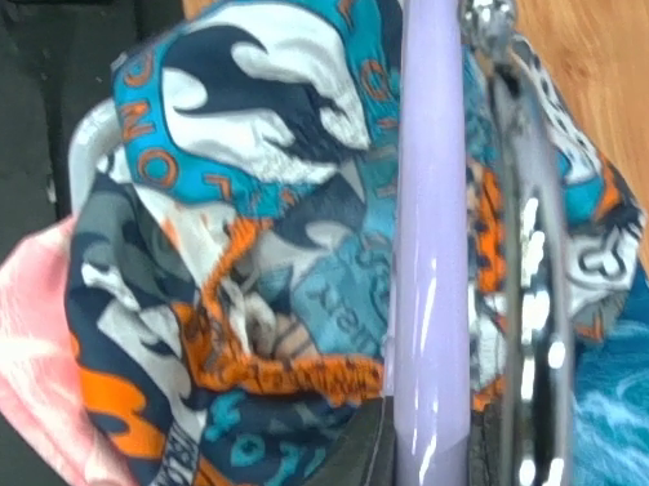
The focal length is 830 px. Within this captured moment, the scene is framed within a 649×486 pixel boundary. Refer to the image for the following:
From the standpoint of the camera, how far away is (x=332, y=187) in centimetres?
38.4

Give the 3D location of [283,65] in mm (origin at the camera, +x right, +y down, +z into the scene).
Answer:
(-16, -75, 369)

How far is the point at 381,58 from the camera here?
0.365 m

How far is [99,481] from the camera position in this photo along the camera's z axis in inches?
14.66

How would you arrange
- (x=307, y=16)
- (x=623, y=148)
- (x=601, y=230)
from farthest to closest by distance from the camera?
(x=623, y=148) → (x=601, y=230) → (x=307, y=16)

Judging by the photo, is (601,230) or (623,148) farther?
(623,148)

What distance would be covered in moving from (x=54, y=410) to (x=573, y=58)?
1.453 feet

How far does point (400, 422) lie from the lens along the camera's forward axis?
0.125 meters

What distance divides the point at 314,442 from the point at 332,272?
0.080 m

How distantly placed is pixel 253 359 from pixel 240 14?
0.149 meters

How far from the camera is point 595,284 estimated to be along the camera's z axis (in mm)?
416

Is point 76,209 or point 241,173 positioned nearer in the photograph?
point 241,173

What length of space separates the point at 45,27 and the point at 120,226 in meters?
0.229

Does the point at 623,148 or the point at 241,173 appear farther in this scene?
the point at 623,148

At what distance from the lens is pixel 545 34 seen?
0.621 m

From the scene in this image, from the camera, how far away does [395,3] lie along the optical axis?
351mm

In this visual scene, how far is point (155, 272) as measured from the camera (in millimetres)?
412

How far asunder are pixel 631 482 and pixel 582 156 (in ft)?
0.545

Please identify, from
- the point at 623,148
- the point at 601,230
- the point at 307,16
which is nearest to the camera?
the point at 307,16

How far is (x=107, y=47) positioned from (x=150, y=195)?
8.20 inches

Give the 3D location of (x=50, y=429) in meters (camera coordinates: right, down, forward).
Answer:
(-0.117, 0.082, 0.372)

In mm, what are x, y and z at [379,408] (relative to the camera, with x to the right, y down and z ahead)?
(9, 27, 133)

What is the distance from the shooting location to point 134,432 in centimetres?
37.4
